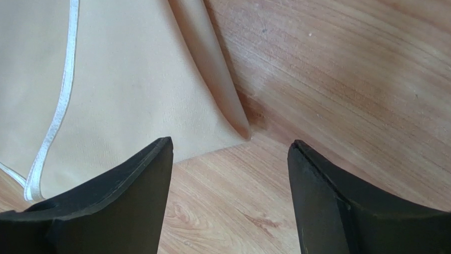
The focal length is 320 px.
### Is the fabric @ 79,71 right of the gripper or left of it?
Left

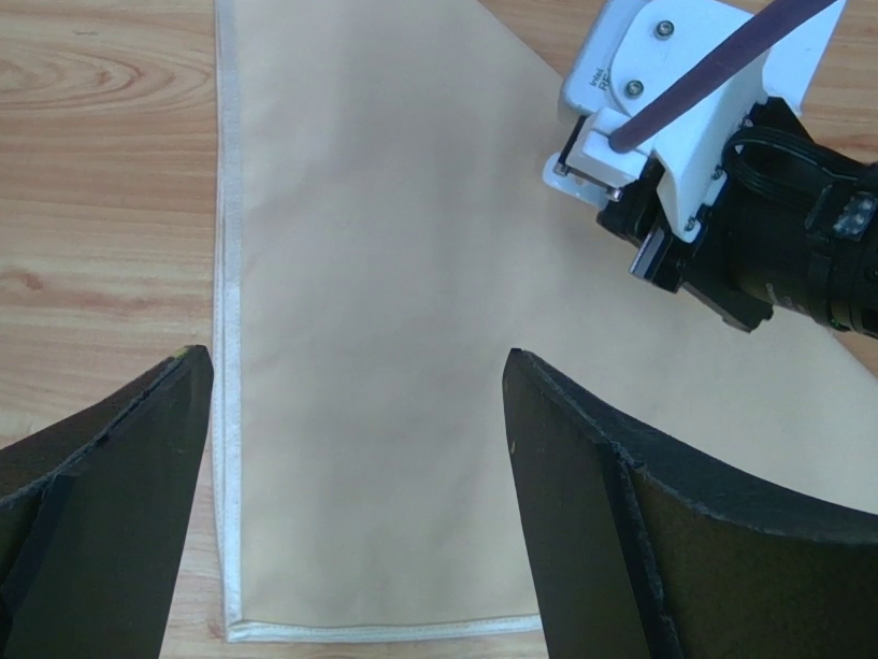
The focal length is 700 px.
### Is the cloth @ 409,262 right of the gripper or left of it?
Right

